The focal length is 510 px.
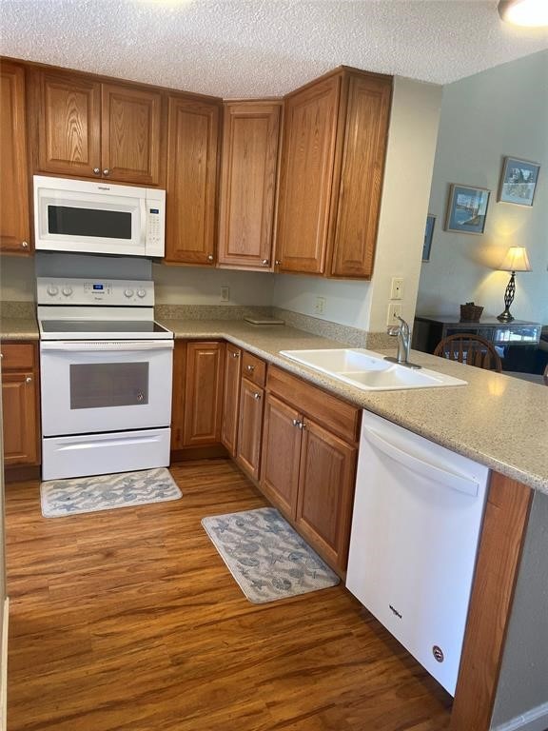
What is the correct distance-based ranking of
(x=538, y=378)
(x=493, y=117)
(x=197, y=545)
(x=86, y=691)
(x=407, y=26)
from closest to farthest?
(x=86, y=691), (x=407, y=26), (x=197, y=545), (x=538, y=378), (x=493, y=117)

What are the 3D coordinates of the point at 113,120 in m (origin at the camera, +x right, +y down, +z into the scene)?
(-0.91, -1.39, 2.89)

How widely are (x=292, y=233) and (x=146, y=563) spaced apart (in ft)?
6.12

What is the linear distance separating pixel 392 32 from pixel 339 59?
37 centimetres

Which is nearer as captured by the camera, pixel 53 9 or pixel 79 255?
pixel 53 9

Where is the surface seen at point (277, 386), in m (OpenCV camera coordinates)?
(0.02, 0.11, 2.52)

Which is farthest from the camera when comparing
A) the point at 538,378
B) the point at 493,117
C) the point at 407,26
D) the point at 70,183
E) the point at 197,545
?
the point at 493,117

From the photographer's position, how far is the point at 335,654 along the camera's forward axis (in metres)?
1.79

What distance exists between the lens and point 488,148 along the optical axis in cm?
483

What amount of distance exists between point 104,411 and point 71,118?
1.63m

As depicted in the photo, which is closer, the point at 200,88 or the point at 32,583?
the point at 32,583

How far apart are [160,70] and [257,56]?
0.61 m

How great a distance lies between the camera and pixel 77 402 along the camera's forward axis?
2844 mm

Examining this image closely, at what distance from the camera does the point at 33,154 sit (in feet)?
9.07

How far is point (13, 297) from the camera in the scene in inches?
122

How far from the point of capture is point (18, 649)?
1.71m

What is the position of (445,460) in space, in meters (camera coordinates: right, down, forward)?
(0.49, 0.27, 1.46)

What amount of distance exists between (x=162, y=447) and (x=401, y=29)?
2449 millimetres

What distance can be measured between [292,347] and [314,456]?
2.34ft

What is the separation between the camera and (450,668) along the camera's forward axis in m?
1.48

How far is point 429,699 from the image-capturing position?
163 centimetres

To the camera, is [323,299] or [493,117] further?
[493,117]

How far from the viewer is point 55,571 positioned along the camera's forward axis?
2.14m
